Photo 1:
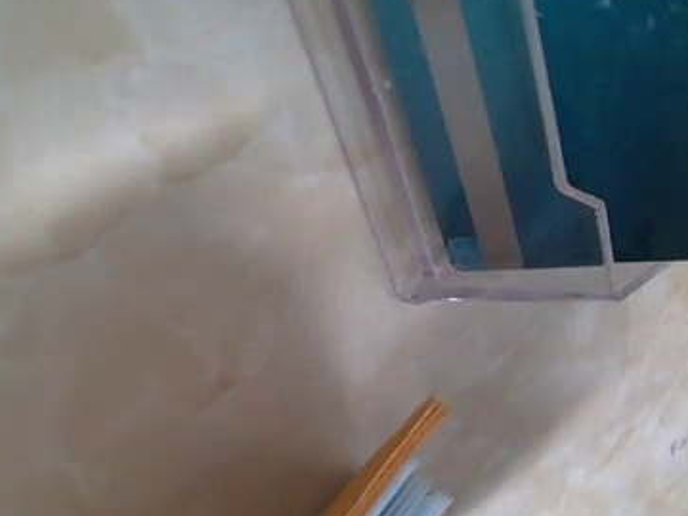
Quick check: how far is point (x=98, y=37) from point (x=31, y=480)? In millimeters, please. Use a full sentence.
Measured point to point, point (x=98, y=37) and point (x=31, y=480) are 77 millimetres apart.

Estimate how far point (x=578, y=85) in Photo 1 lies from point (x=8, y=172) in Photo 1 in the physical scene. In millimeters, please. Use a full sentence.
Taking depth into account, point (x=8, y=172) in Photo 1 and point (x=578, y=85) in Photo 1 are 96 millimetres apart.

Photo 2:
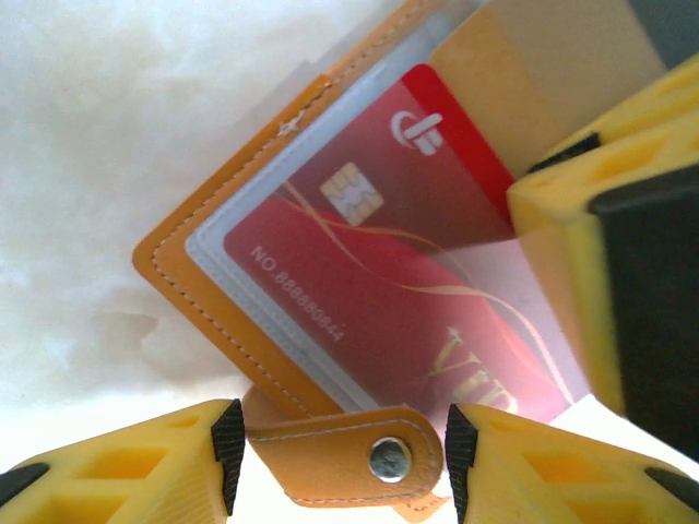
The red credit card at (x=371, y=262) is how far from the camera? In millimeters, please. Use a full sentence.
In this image, the depth of the red credit card at (x=371, y=262) is roughly 90 millimetres.

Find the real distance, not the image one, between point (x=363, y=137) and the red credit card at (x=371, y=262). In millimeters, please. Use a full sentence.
Point (x=363, y=137) and the red credit card at (x=371, y=262) sit about 25 millimetres from each other.

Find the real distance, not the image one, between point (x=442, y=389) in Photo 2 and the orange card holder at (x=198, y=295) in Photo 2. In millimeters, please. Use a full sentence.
Between point (x=442, y=389) in Photo 2 and the orange card holder at (x=198, y=295) in Photo 2, the distance is 59 millimetres.

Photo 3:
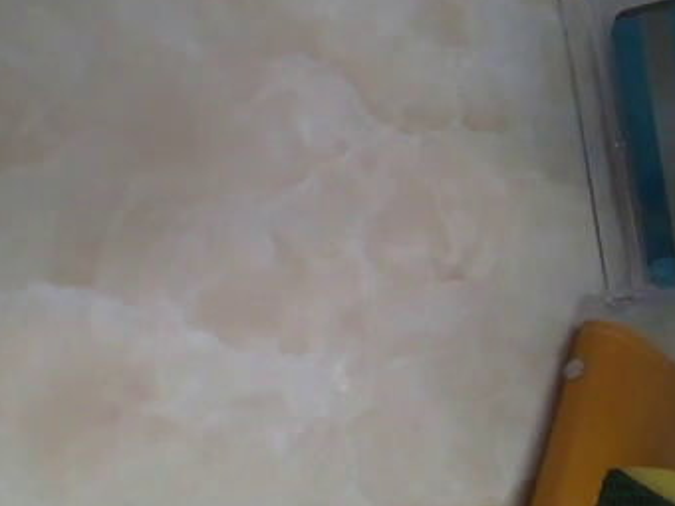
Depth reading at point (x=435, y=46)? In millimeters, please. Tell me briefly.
The photo places point (x=435, y=46) at a depth of 227 millimetres.

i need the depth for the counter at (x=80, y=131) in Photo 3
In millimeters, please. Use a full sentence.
The counter at (x=80, y=131) in Photo 3 sits 162 millimetres from the camera.

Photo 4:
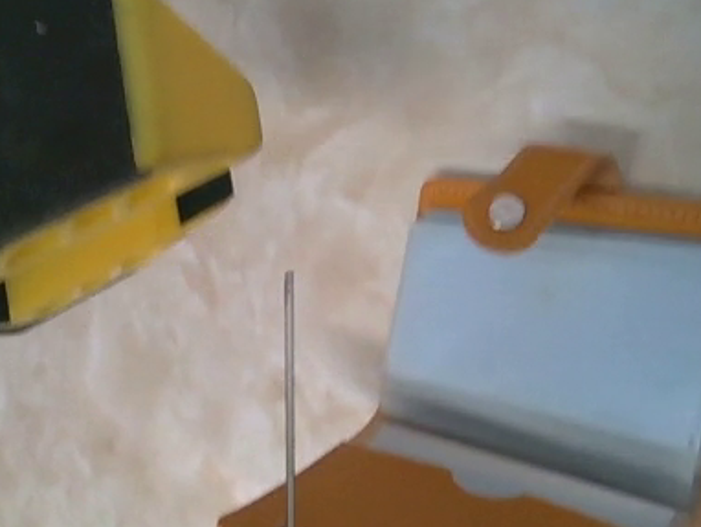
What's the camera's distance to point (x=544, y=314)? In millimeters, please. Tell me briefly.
The depth of point (x=544, y=314) is 222 millimetres.

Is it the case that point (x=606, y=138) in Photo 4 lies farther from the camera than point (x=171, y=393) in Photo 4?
no

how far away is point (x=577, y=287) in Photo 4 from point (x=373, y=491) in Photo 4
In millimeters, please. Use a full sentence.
The actual distance between point (x=373, y=491) in Photo 4 and point (x=577, y=287) in Photo 4 is close to 84 millimetres.

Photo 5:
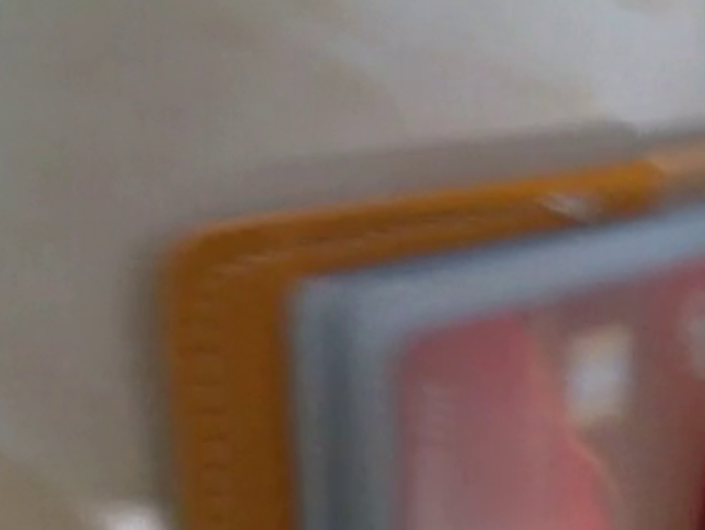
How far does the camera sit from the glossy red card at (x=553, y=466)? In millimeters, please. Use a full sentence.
From the lens, the glossy red card at (x=553, y=466) is about 110 millimetres away.

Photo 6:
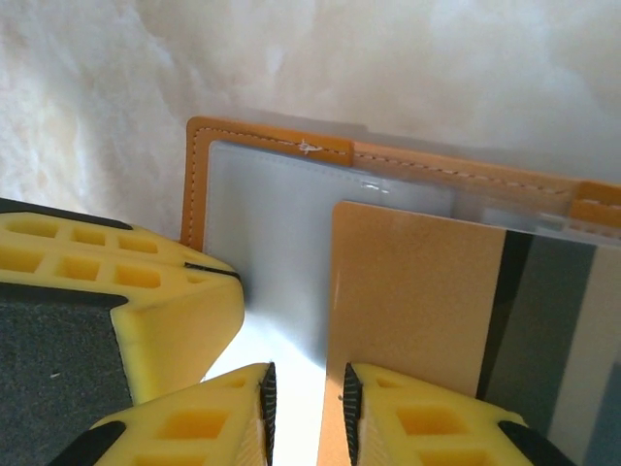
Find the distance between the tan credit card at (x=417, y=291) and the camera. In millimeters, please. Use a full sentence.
The distance from the camera to the tan credit card at (x=417, y=291) is 78 millimetres.

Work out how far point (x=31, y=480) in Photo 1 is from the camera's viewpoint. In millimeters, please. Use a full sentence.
The z-distance from the camera to point (x=31, y=480) in Photo 1 is 128 millimetres.

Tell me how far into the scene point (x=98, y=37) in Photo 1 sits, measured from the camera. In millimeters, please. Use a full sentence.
Looking through the camera, point (x=98, y=37) in Photo 1 is about 122 millimetres away.

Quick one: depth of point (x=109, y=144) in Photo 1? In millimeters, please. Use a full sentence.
The distance from the camera to point (x=109, y=144) in Photo 1 comes out to 126 millimetres.

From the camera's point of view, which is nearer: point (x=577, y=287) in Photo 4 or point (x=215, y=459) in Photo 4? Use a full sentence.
Depth-wise, of point (x=577, y=287) in Photo 4 and point (x=215, y=459) in Photo 4, the nearer is point (x=577, y=287) in Photo 4.

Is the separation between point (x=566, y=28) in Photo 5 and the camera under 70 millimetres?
no

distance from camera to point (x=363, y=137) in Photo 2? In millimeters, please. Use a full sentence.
Along the camera's viewing axis, point (x=363, y=137) in Photo 2 is 83 millimetres out.

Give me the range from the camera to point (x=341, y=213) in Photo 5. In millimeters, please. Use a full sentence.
The z-distance from the camera to point (x=341, y=213) in Photo 5 is 98 millimetres.

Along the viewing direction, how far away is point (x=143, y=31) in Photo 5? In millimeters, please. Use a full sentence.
Point (x=143, y=31) in Photo 5 appears at a camera distance of 85 millimetres.

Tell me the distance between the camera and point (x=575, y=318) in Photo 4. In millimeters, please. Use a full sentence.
From the lens, point (x=575, y=318) in Photo 4 is about 216 millimetres away.

